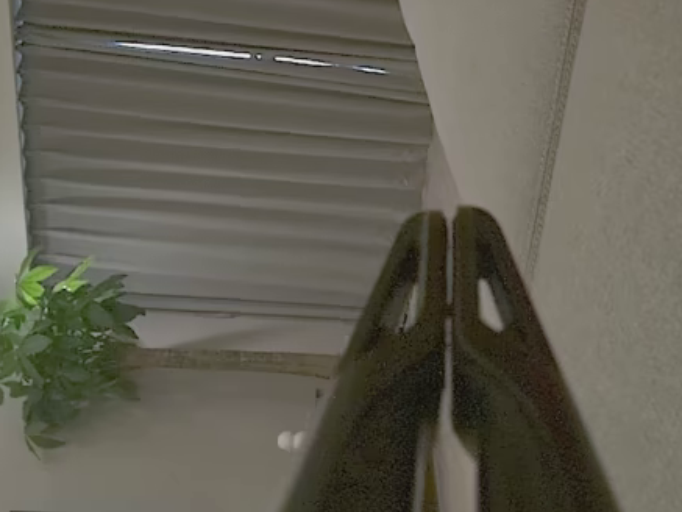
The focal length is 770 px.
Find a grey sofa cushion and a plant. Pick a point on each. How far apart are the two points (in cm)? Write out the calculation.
Grey sofa cushion: at (492, 3), depth: about 69.0 cm
Plant: at (55, 339), depth: about 323.2 cm
Gap across the image: about 188.4 cm
Depth gap = 323.2 - 69.0 = 254.2 cm
Total distance = sqrt(gap across the image^2 + depth gap^2) = sqrt(188.4^2 + 254.2^2) = 316.4 cm
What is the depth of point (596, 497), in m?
0.063
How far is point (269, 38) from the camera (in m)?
3.701
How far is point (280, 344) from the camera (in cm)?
401.4
